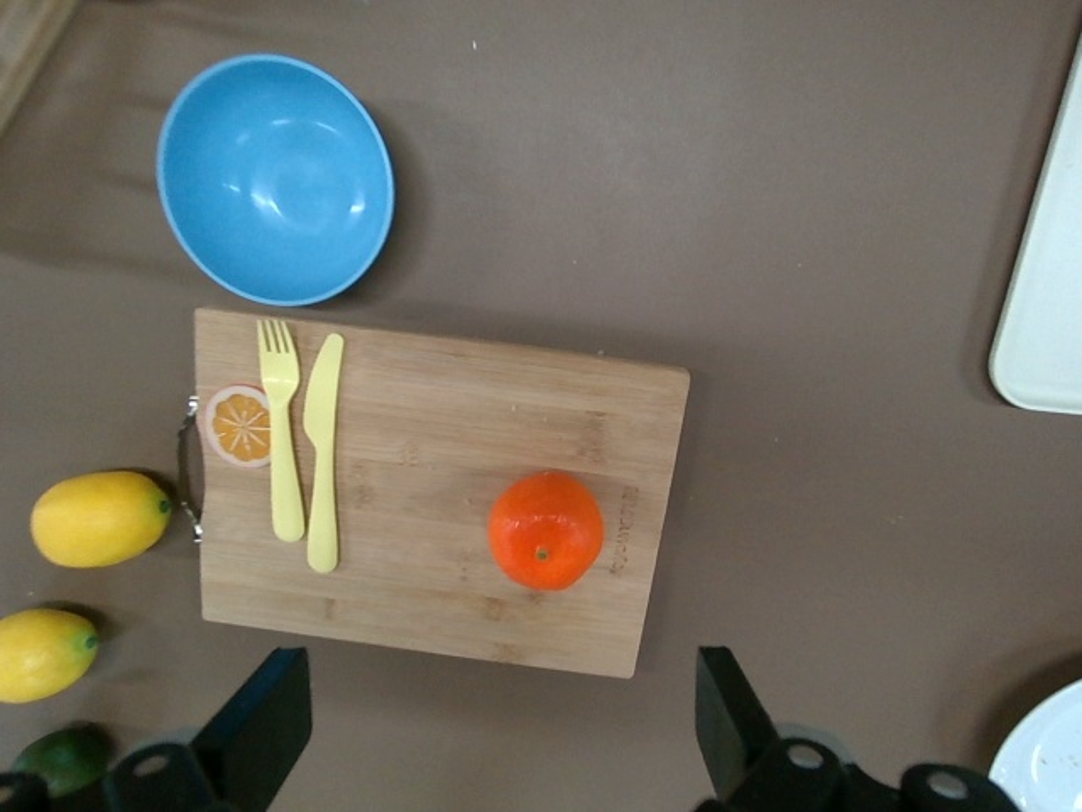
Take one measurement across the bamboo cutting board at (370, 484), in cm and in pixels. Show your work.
True size ≈ 32.5 cm
Opposite edges: (206, 462), (661, 524)
Size in pixels = √((661 - 206)² + (524 - 462)²) = 459 px
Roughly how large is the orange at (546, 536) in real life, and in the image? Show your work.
True size ≈ 7.4 cm
Opposite edges: (546, 472), (546, 589)
Size in pixels = 589 - 472 = 117 px
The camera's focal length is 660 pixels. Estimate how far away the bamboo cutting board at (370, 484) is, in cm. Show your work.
Distance = focal length · true size / size in pixels = 660 · 32.5 / 459 = 46.7 cm
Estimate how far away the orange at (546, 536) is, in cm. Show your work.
Distance = focal length · true size / size in pixels = 660 · 7.4 / 117 = 41.7 cm
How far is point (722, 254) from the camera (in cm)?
42.4
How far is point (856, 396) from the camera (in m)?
0.45
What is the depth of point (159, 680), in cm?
52.8
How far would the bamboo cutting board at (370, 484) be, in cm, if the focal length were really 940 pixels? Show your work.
Distance = focal length · true size / size in pixels = 940 · 32.5 / 459 = 66.6 cm
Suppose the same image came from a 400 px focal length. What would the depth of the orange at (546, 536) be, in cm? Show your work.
Distance = focal length · true size / size in pixels = 400 · 7.4 / 117 = 25.3 cm
